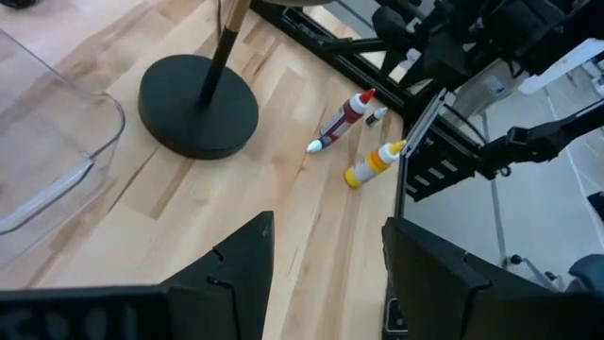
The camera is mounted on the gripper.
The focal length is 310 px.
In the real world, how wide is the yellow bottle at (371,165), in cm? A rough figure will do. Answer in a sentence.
I'd put it at 4 centimeters.
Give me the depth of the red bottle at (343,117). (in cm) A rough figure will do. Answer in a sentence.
I'd say 47 centimeters.
